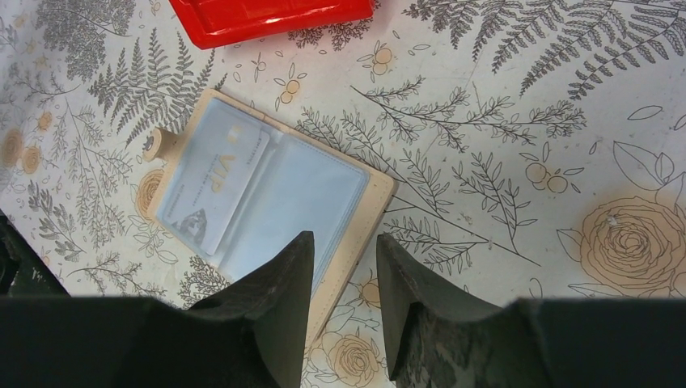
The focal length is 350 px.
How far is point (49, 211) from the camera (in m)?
0.311
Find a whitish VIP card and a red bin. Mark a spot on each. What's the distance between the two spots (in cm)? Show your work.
Whitish VIP card: at (222, 153), depth ≈ 23.1 cm
Red bin: at (222, 22), depth ≈ 20.9 cm
Difference in the image plane ≈ 7.7 cm
Depth difference = 23.1 − 20.9 = 2.2 cm
Total distance = √(difference in the image plane² + depth difference²) = √(7.7² + 2.2²) = 8.0 cm
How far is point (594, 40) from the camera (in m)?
0.163
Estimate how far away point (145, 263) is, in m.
0.257
